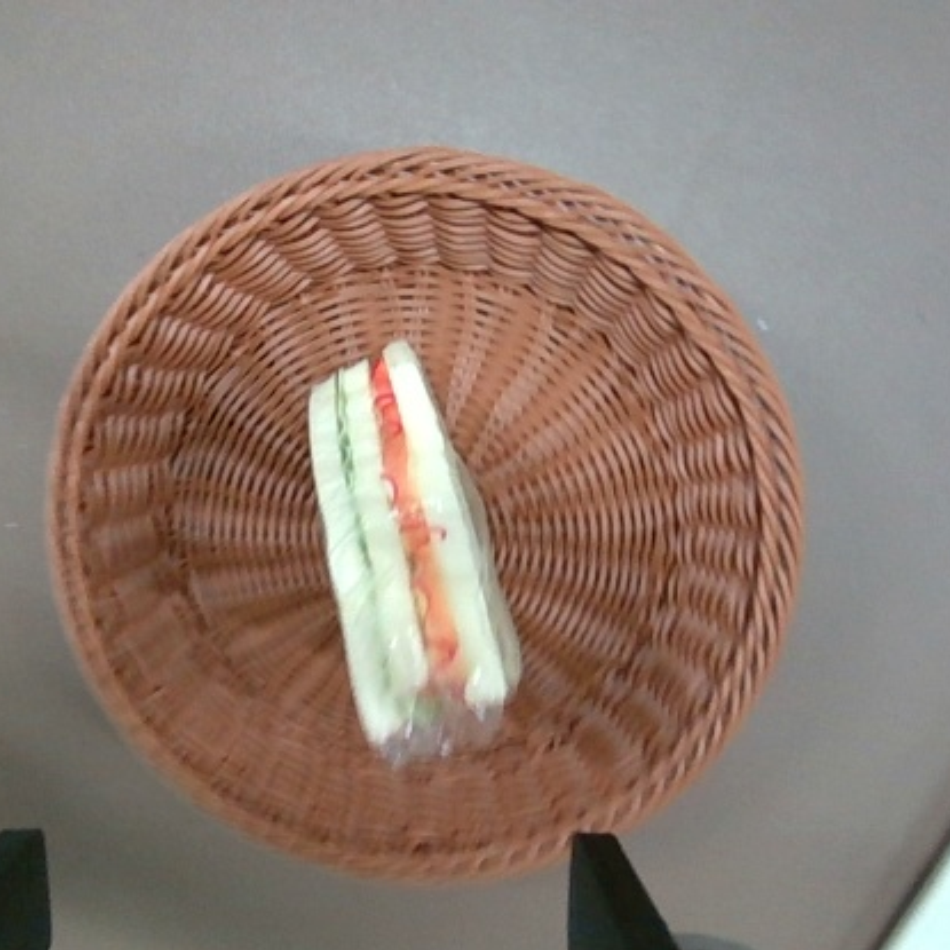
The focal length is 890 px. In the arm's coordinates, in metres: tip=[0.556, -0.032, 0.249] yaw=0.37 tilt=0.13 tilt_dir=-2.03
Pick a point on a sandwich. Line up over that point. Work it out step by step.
Sandwich: at (408, 552)
Going straight down, the gripper lands at: (380, 622)
Gap right in the picture ≈ 0.009 m
Gap up in the picture ≈ 0.019 m
Picture right, in the arm's axes = (cos(yaw), sin(yaw)) = (cos(0.37), sin(0.37)) = (0.932, 0.362)
Picture up, in the arm's axes = (-sin(yaw), cos(yaw)) = (-0.362, 0.932)
Move = gap right × picture right + gap up × picture up = 0.009 × (0.932, 0.362) + 0.019 × (-0.362, 0.932) = (0.002, 0.021) m
Target = tip + move = (0.556, -0.032) + (0.002, 0.021) = (0.558, -0.011) m
Length of the move = √(0.002² + 0.021²) = 0.021 m
Lined up already (within 0.02 m)? 0.021 ≥ 0.02, so no
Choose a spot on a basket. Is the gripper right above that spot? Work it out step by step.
Basket: at (651, 690)
Going straight down, the gripper lands at: (380, 622)
Gap right in the picture ≈ 0.107 m
Gap up in the picture ≈ -0.059 m
Picture right, in the arm's axes = (cos(yaw), sin(yaw)) = (cos(0.37), sin(0.37)) = (0.932, 0.362)
Picture up, in the arm's axes = (-sin(yaw), cos(yaw)) = (-0.362, 0.932)
Move = gap right × picture right + gap up × picture up = 0.107 × (0.932, 0.362) + (-0.059) × (-0.362, 0.932) = (0.121, -0.016) m
Target = tip + move = (0.556, -0.032) + (0.121, -0.016) = (0.677, -0.048) m
Length of the move = √(0.121² + (-0.016)²) = 0.122 m
Lined up (within 0.02 m)? 0.122 ≥ 0.02, so no
